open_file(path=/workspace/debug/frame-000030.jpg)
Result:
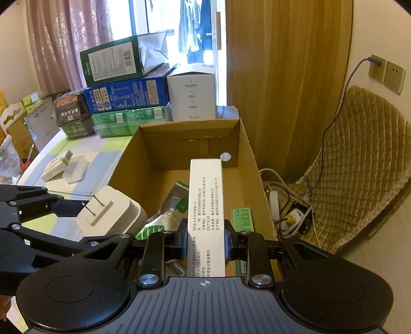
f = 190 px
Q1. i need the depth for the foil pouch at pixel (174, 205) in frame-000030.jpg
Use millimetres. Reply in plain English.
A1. Roughly 330 millimeters from the viewpoint.

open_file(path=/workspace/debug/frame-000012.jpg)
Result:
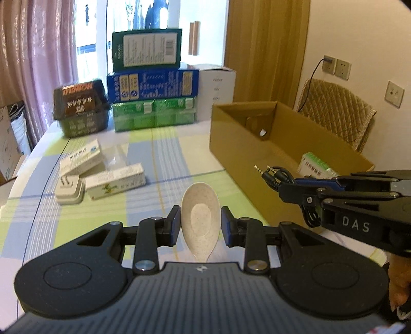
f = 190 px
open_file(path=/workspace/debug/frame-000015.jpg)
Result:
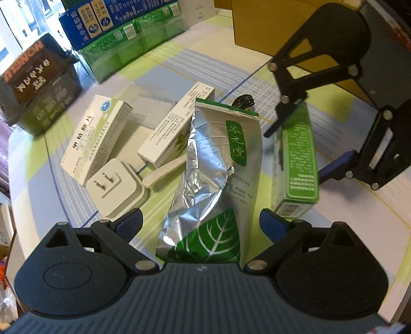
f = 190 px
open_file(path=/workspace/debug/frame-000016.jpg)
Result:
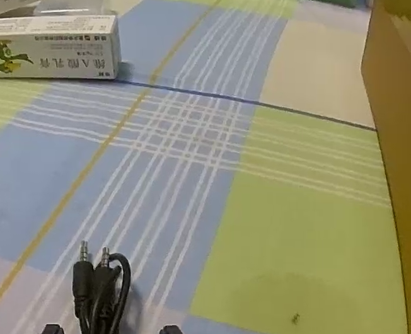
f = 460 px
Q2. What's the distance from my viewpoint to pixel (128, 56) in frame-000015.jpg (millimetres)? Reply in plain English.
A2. About 351 millimeters from the camera.

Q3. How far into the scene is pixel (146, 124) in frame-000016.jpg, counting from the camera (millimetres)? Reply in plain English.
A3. It's roughly 284 millimeters from the lens.

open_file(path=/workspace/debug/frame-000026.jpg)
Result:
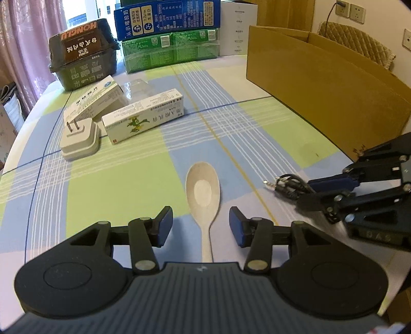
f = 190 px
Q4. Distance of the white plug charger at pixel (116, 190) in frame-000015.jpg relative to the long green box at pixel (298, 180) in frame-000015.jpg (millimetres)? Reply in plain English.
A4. Roughly 177 millimeters in a straight line.

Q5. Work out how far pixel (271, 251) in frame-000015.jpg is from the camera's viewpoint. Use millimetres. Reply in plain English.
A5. 67 millimeters or so.

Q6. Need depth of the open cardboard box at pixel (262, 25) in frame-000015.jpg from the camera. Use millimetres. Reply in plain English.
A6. 271 millimeters or so.

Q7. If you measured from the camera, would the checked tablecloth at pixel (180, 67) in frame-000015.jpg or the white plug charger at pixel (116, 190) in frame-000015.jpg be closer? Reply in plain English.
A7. The white plug charger is the nearer one.

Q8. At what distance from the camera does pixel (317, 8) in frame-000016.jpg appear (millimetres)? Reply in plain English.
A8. That's 480 millimeters.

